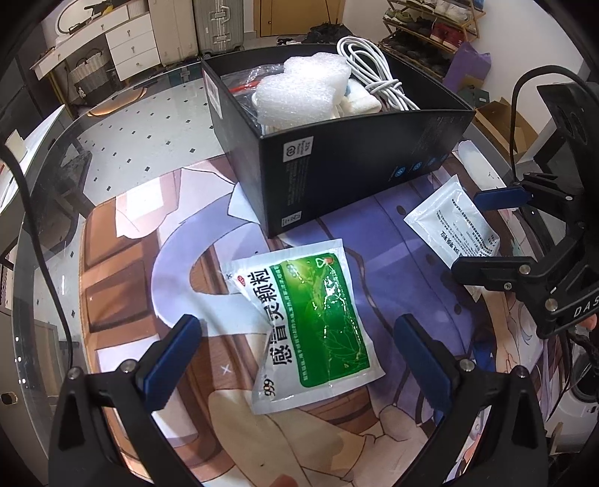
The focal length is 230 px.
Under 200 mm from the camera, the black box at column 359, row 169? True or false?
true
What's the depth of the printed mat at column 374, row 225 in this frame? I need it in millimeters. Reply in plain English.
By my estimate, the printed mat at column 374, row 225 is 147 mm from the camera.
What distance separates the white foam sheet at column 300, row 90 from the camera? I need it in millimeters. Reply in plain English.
Along the camera's viewing axis, the white foam sheet at column 300, row 90 is 84 mm out.
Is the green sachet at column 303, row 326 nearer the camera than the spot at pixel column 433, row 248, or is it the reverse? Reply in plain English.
Of the green sachet at column 303, row 326 and the spot at pixel column 433, row 248, the lower depth value goes to the green sachet at column 303, row 326.
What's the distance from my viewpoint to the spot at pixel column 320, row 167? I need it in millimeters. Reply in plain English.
Seen from the camera, the spot at pixel column 320, row 167 lies at a depth of 101 mm.
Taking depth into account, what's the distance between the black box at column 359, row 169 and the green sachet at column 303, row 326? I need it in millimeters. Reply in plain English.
Between the black box at column 359, row 169 and the green sachet at column 303, row 326, the distance is 88 mm.
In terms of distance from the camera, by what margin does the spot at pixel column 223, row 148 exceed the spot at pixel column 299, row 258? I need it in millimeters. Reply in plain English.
In this image, the spot at pixel column 223, row 148 is behind the spot at pixel column 299, row 258 by roughly 37 mm.
